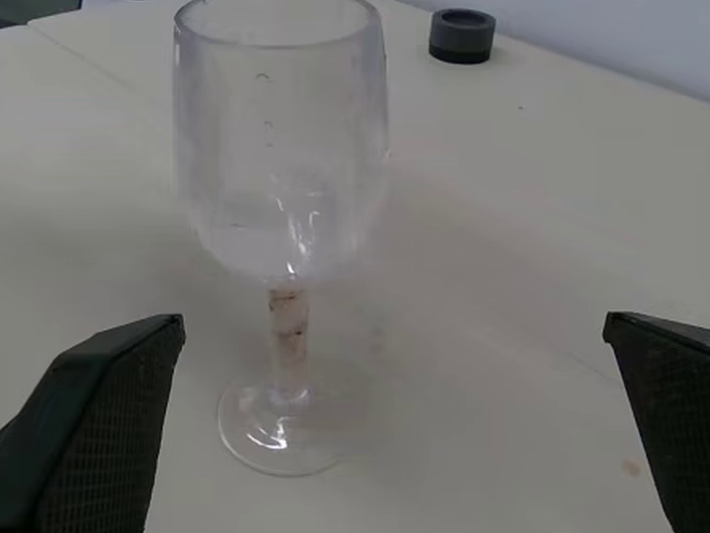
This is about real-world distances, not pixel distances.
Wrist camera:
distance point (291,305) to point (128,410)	6.0 inches.
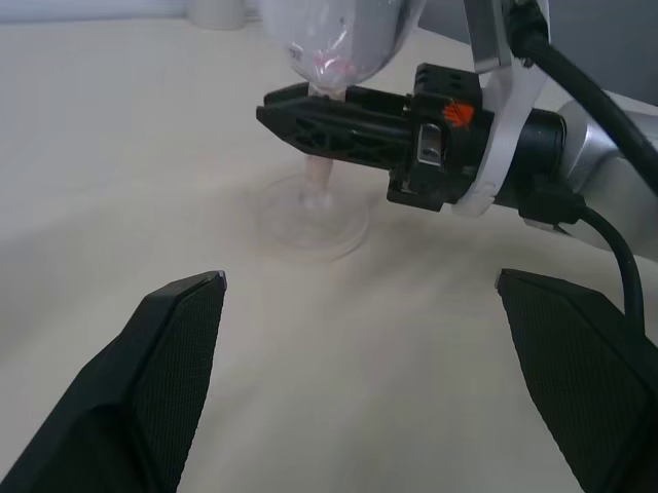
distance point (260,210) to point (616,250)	7.7 inches.
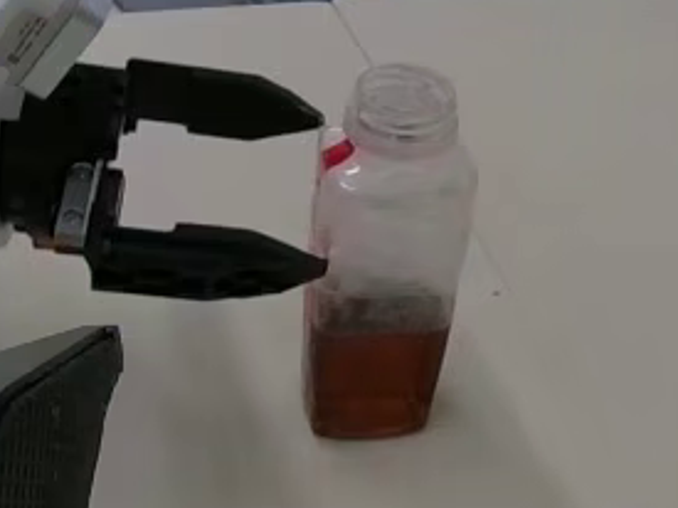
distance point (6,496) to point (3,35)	9.7 inches.
